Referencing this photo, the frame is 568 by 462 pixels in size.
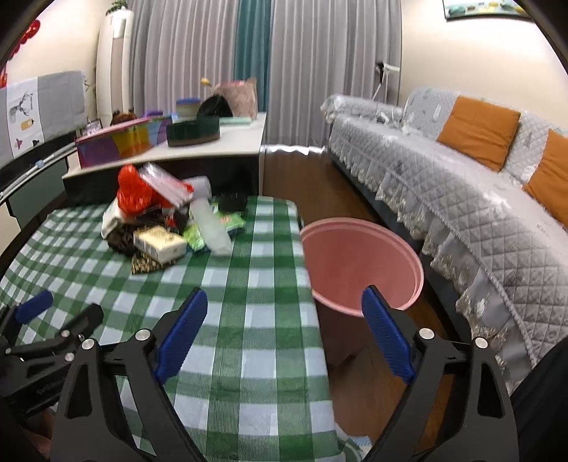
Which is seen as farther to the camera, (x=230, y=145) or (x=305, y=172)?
(x=305, y=172)

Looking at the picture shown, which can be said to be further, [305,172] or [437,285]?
[305,172]

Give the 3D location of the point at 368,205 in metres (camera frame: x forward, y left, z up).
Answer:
(1.138, -0.469, 0.155)

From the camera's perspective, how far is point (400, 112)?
1.502 meters

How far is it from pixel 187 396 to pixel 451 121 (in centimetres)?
154.0

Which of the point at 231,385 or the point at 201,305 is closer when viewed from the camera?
the point at 201,305

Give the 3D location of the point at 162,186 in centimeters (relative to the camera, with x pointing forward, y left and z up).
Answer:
(31.3, 19.9, 7.8)

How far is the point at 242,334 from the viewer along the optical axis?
205mm

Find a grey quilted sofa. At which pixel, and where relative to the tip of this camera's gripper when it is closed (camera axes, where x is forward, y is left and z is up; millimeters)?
(461, 184), offset (298, -473, 166)

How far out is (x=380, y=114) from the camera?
141.0 cm

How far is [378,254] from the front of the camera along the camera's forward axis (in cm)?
45.3

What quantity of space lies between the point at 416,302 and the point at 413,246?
0.204 meters

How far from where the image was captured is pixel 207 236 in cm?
30.3

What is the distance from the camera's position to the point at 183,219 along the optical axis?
315 millimetres

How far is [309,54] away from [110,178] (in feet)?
6.840

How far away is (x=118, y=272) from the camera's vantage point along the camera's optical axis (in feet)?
0.838

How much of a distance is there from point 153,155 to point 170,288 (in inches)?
12.98

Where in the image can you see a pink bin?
[358, 259]

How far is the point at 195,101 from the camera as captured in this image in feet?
2.573
